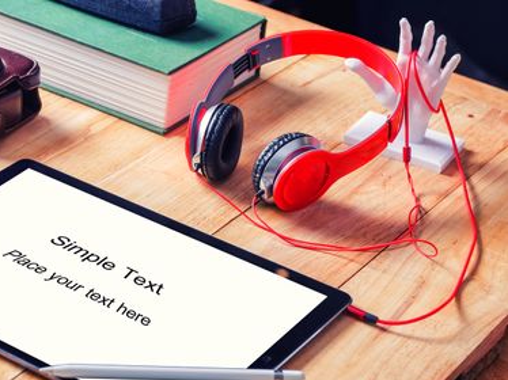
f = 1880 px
The physical width of the red headphone located at (287,152) comes out to 0.2 meters.
The real-world distance between the tablet located at (98,291) and the red headphone located at (287,152) is approximately 0.2 meters.
The distance between the lens and the headphone headband located at (295,49) is 1.6 meters.
The z-distance from the camera to the red headphone located at (287,152) is 1.4 meters.
